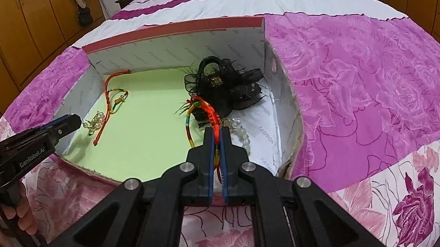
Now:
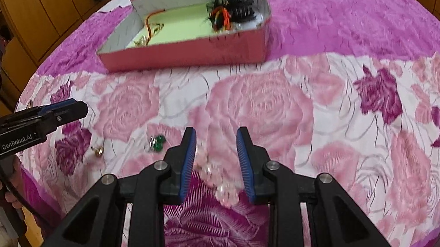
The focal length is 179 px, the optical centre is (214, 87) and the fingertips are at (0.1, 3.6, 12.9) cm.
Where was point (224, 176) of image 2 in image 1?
out of view
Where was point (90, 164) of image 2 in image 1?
out of view
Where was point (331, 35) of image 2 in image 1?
[374, 133]
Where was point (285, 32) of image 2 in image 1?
[313, 141]
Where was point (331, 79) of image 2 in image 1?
[372, 218]
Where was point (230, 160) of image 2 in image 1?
out of view
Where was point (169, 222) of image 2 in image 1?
out of view
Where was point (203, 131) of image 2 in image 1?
out of view
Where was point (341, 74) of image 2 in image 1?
[383, 205]
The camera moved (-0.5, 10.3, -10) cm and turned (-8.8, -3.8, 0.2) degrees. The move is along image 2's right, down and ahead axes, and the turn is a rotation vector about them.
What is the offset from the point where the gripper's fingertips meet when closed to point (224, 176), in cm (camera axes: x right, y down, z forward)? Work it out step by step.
Same point in image 1: out of view, so can't triangulate
Depth ~ 14.0 cm
Right of the camera ~ 0.8 cm
Down from the camera ~ 7.6 cm
Offset = (right, down, depth) - fingertips = (0.8, 7.6, 14.0) - (0.1, 3.6, 12.9) = (0.7, 4.0, 1.1) cm
If I closed now, would that point be between the fingertips? no
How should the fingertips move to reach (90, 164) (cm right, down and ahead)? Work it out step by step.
Same point in image 1: out of view, so can't triangulate
Depth ~ 16.5 cm
Right of the camera ~ -15.3 cm
Down from the camera ~ 9.5 cm
Offset = (right, down, depth) - fingertips = (-15.3, 9.5, 16.5) - (0.1, 3.6, 12.9) = (-15.4, 5.9, 3.6) cm
If I closed now, would that point be between the fingertips? no
